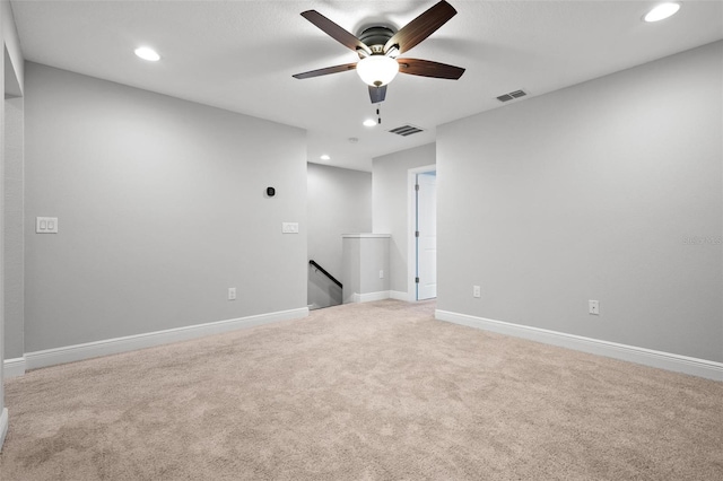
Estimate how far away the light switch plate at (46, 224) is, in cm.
275.9
